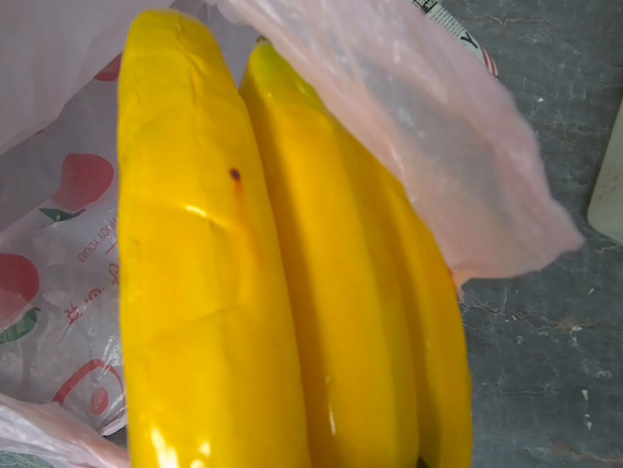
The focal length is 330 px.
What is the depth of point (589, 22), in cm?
33.2
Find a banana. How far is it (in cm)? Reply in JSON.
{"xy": [218, 429], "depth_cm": 5.3}
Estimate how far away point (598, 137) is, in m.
0.316
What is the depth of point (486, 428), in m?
0.276
